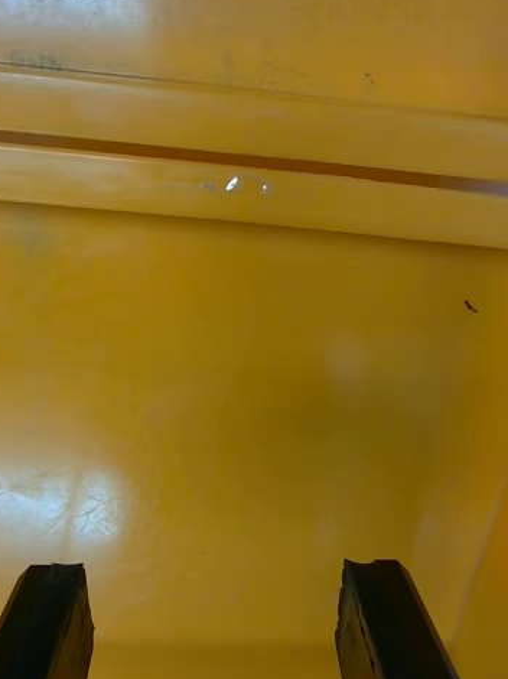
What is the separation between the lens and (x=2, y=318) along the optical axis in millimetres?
223

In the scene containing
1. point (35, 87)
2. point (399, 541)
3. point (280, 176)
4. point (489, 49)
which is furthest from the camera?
point (399, 541)

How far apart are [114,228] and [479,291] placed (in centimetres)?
15.5

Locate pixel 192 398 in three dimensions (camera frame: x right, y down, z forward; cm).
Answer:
(-2.7, 2.5, 24.7)

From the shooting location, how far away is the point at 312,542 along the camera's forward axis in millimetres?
286

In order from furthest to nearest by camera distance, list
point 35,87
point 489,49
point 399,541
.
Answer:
point 399,541
point 489,49
point 35,87

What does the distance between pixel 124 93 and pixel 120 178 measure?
64 mm

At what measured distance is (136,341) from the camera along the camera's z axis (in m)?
0.23

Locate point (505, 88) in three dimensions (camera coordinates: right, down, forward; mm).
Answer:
(96, -95, 216)

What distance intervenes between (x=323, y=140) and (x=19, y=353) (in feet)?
0.48

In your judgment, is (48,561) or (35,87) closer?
(35,87)

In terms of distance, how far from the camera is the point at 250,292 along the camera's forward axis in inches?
9.18

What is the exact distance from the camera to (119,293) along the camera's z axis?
22.6 centimetres

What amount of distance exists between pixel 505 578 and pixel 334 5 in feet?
0.88

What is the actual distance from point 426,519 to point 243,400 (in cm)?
11.6

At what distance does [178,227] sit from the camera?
8.61 inches

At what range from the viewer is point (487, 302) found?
0.25m

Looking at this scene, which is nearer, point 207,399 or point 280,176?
point 280,176

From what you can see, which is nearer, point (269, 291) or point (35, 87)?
point (35, 87)

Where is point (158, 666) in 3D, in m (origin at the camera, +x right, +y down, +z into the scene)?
(-0.051, 0.173, 0.304)

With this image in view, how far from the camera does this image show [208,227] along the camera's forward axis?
0.723 feet

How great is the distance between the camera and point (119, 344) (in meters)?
0.23

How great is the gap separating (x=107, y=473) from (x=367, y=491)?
4.85 inches
